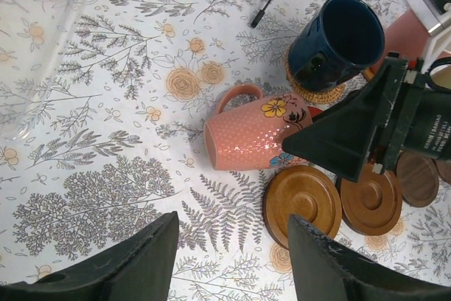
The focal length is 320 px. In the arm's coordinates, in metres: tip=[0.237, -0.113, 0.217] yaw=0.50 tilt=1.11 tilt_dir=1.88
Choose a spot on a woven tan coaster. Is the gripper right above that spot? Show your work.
Woven tan coaster: pixel (326, 96)
Spot straight below the gripper: (165, 234)
Error right in the image ≈ 0.211 m
Error up in the image ≈ 0.191 m
Image right, in the arm's axes = (cos(yaw), sin(yaw)) = (cos(0.50), sin(0.50)) = (0.878, 0.479)
Image up, in the arm's axes = (-sin(yaw), cos(yaw)) = (-0.479, 0.878)
Move = error right × image right + error up × image up = 0.211 × (0.878, 0.479) + 0.191 × (-0.479, 0.878) = (0.094, 0.269) m
Target = tip + move = (0.237, -0.113) + (0.094, 0.269) = (0.331, 0.156) m
Distance to move = √(0.094² + 0.269²) = 0.285 m
Lined up (within 0.02 m)? 0.285 ≥ 0.02, so no
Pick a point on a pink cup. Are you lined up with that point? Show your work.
Pink cup: pixel (247, 136)
Spot straight below the gripper: (165, 234)
Error right in the image ≈ 0.065 m
Error up in the image ≈ 0.094 m
Image right, in the arm's axes = (cos(yaw), sin(yaw)) = (cos(0.50), sin(0.50)) = (0.878, 0.479)
Image up, in the arm's axes = (-sin(yaw), cos(yaw)) = (-0.479, 0.878)
Move = error right × image right + error up × image up = 0.065 × (0.878, 0.479) + 0.094 × (-0.479, 0.878) = (0.012, 0.114) m
Target = tip + move = (0.237, -0.113) + (0.012, 0.114) = (0.249, 0.001) m
Distance to move = √(0.012² + 0.114²) = 0.115 m
Lined up (within 0.02 m)? 0.115 ≥ 0.02, so no
